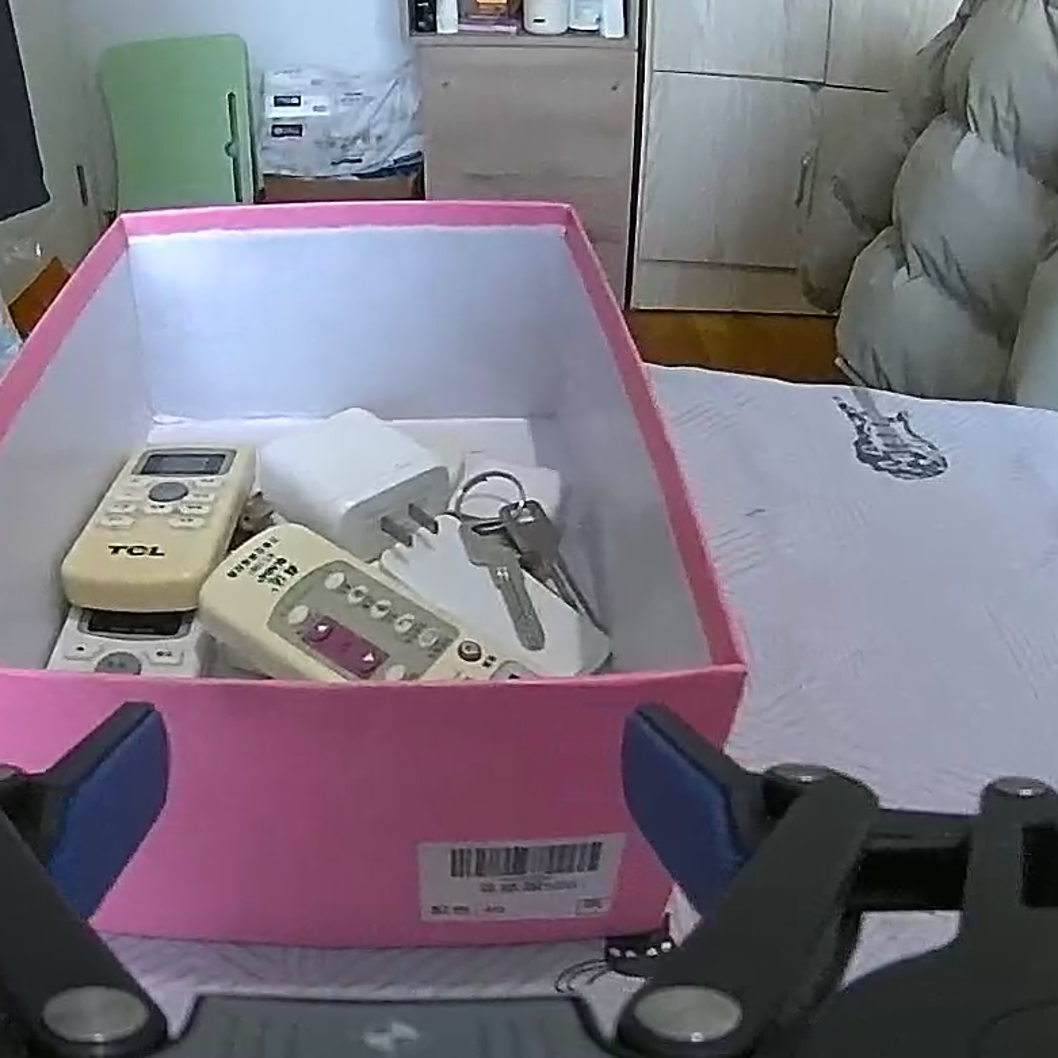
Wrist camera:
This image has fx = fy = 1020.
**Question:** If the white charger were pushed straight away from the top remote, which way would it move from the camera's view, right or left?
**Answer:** right

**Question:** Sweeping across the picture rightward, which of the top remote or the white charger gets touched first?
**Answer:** the top remote

